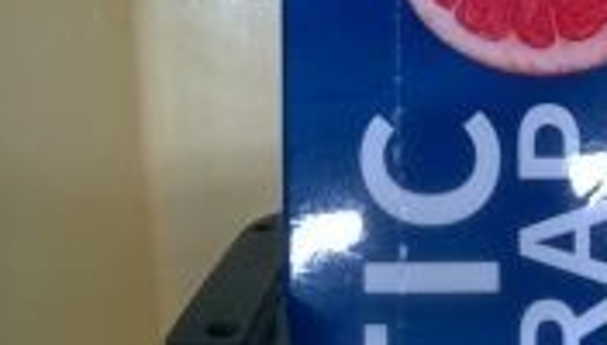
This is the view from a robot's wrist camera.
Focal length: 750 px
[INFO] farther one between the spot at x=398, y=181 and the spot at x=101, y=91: the spot at x=101, y=91
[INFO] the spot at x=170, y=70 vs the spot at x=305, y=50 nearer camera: the spot at x=305, y=50
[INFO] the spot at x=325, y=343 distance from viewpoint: 0.081m
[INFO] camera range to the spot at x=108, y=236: 0.219m
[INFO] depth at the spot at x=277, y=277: 0.085m
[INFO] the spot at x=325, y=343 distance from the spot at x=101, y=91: 0.158m
